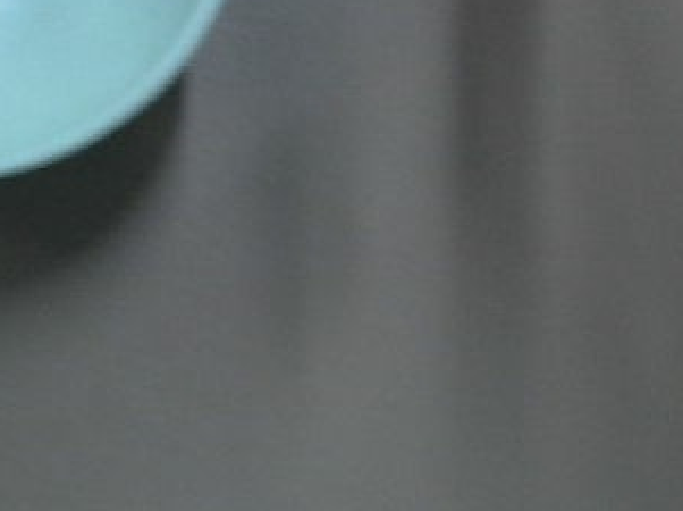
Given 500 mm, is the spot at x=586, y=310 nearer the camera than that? Yep.
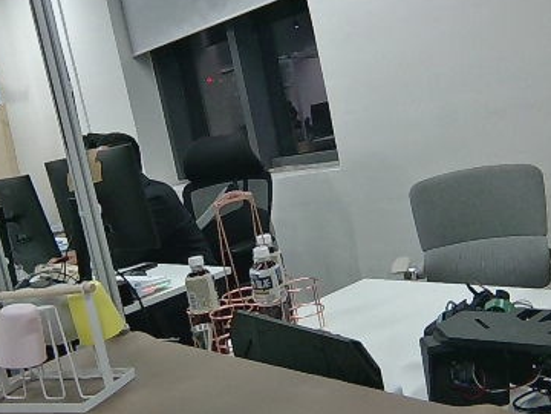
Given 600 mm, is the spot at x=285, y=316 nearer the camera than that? Nope.
